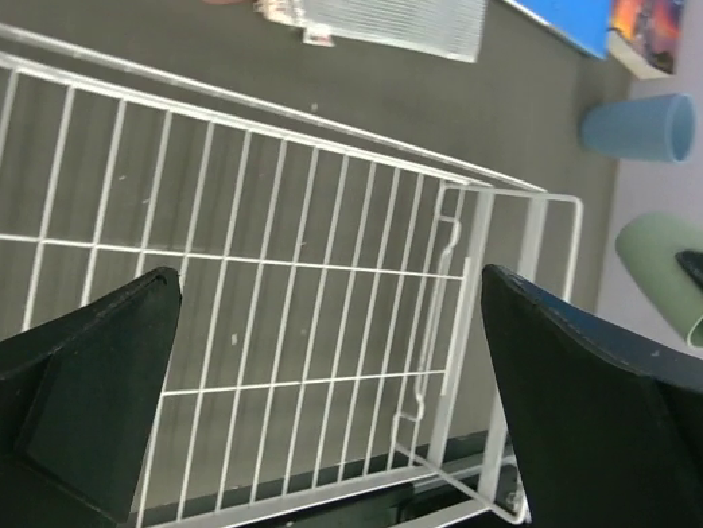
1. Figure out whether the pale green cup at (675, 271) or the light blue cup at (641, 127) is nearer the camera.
It looks like the pale green cup is nearer.
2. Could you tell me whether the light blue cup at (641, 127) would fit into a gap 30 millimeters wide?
No.
